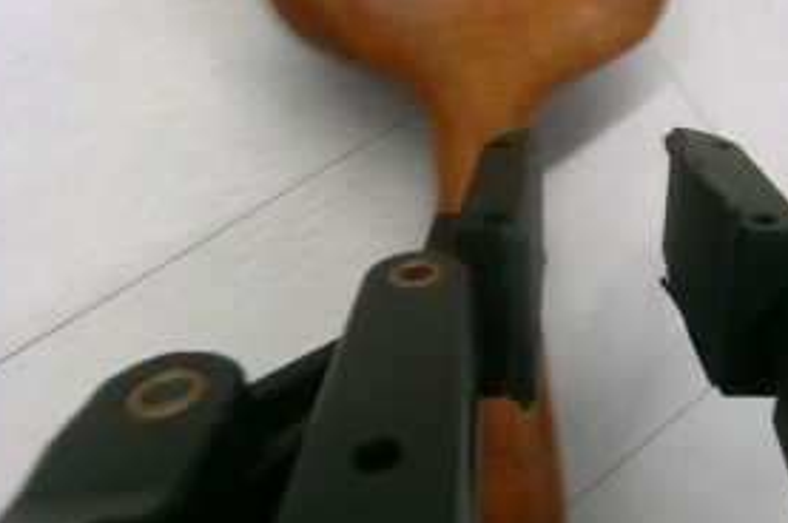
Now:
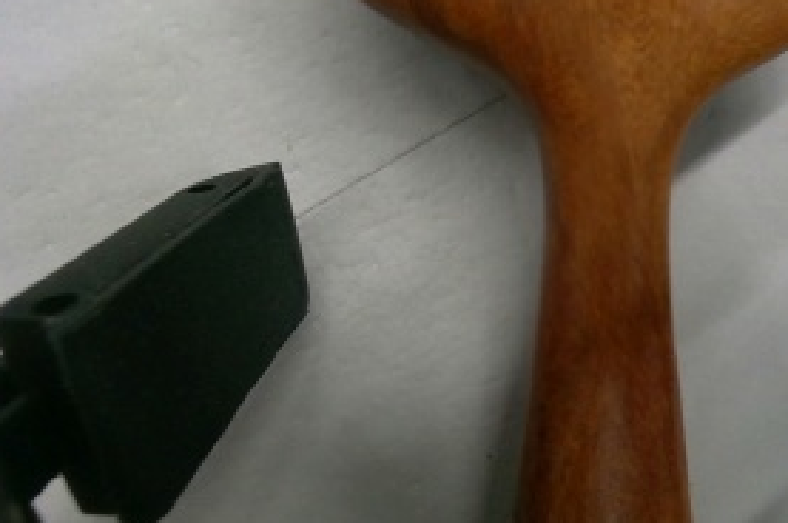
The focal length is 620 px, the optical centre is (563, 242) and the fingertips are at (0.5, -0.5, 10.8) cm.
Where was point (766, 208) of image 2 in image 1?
[621, 188]
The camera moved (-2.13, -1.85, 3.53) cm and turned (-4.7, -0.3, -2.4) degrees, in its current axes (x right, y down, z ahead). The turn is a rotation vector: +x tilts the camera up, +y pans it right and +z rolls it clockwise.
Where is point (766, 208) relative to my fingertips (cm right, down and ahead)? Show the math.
Same point in image 1: (621, 188)
Lens distortion: small
Without the rotation = (621, 188) rotated by (4.7, 0.3, 2.4) degrees = (628, 139)
Disparity in x = 628 - 766 = -138 px
Pixels from centre = 628 - 563 = 65 px
Depth = (focal length × move right - pixels from centre × move ahead) / disparity = (620 × (-2.13) - 65 × 3.53) / (-138) = (-1320.6 - 229.45) / (-138) = -1550.05 / (-138) = 11.2 cm
Right of the camera = (x - centre x) × depth / focal length = (766 - 563) × 11.2 / 620 = 3.7 cm
Down from the camera = (y - centre y) × depth / focal length = (208 - 242) × 11.2 / 620 = -0.6 cm
Offset = (right, down, depth) - fingertips = (3.7, -0.6, 11.2) - (0.5, -0.5, 10.8) = (3.2, -0.1, 0.4) cm
Between the fingers? maybe
